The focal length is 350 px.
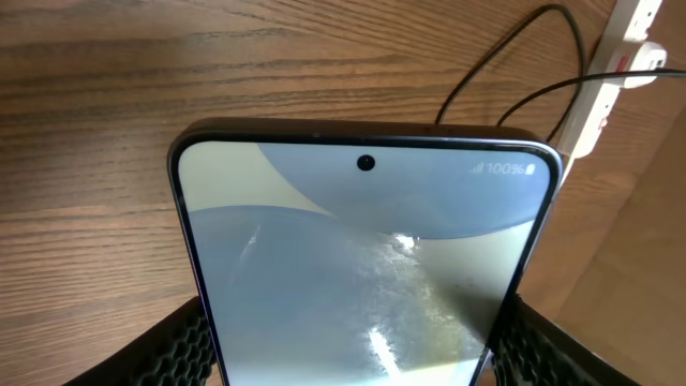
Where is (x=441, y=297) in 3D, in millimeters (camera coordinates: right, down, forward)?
(22, 24, 80)

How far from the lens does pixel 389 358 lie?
3.65 inches

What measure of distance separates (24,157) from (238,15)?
0.448 ft

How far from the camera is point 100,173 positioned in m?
0.201

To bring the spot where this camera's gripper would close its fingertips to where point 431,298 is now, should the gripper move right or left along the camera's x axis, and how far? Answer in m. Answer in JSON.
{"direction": "right", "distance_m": 0.021}

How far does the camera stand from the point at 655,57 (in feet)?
1.291

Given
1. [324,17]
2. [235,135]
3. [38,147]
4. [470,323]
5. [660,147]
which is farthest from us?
[660,147]

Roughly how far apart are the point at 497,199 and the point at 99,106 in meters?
0.207

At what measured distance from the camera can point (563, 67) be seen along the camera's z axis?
40.2 cm

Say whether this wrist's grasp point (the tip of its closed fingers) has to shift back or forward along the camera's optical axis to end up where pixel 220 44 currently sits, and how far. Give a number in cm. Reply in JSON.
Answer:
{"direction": "forward", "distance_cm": 10.9}

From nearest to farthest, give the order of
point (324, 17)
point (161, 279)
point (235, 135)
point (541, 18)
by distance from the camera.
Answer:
point (235, 135)
point (324, 17)
point (161, 279)
point (541, 18)

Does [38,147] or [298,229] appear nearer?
[298,229]

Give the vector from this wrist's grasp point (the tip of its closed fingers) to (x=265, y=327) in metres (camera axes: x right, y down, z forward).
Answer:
(-0.019, -0.001, -0.010)

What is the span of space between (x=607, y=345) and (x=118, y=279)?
3.407 feet

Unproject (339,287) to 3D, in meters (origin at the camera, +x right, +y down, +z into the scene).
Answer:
(-0.001, 0.021, 0.078)

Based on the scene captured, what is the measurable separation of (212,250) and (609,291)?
3.335 ft

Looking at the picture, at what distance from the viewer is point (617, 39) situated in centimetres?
40.5

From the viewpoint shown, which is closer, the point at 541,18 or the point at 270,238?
the point at 270,238

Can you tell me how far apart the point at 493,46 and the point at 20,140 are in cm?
35.8

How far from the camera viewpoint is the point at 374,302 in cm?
8.1

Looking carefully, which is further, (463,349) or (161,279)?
(161,279)

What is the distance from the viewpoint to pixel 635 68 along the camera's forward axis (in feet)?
1.273

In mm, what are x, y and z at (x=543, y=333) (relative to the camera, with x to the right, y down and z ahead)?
(41, 29, 72)

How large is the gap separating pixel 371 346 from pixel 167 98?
0.184m

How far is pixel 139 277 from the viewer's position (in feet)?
0.797

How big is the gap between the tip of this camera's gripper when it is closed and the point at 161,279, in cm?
20.8

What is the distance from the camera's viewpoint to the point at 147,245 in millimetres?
236
